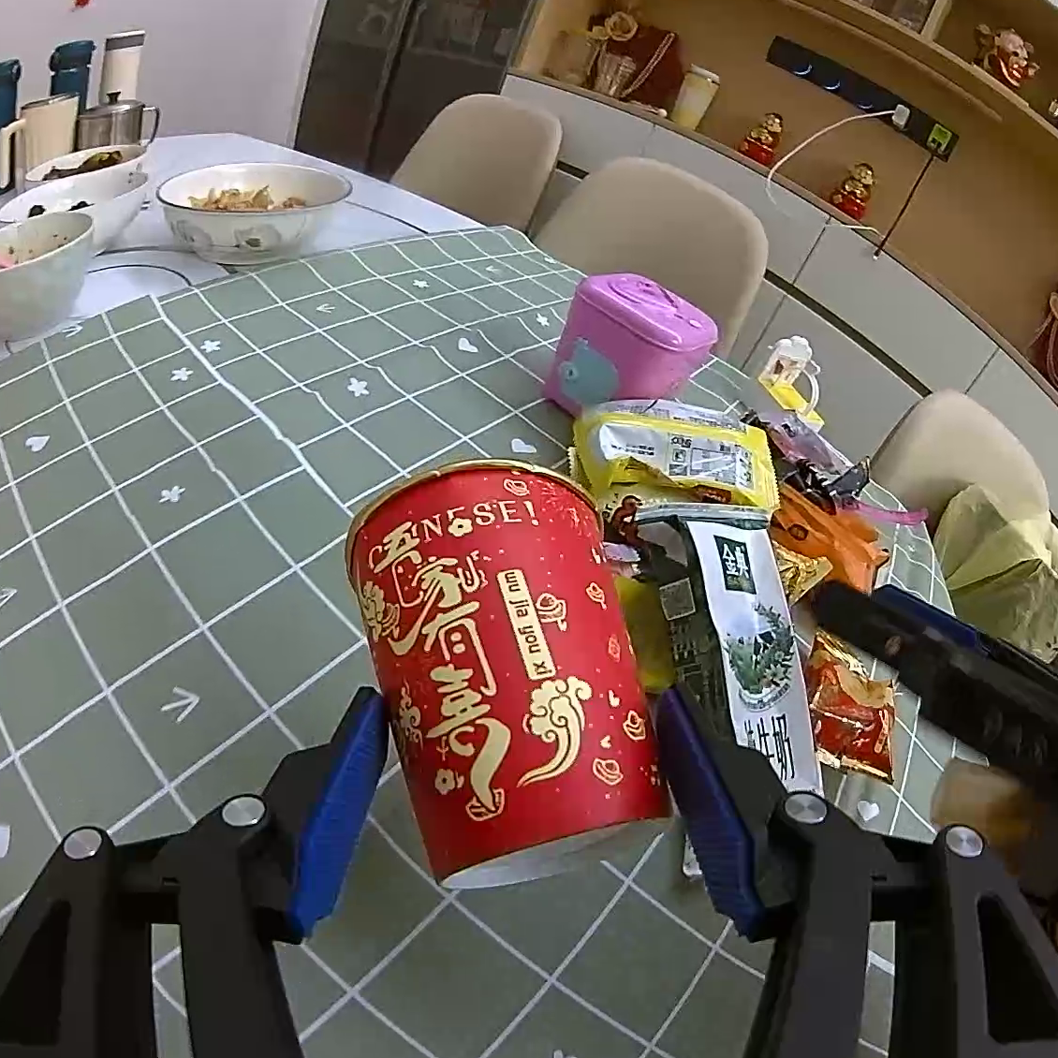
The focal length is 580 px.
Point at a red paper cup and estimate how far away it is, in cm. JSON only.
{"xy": [480, 578], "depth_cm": 11.0}
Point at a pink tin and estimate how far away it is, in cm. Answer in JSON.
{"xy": [631, 341], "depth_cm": 31.4}
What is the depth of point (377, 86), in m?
1.220
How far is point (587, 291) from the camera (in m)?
0.319
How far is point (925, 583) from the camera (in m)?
0.408
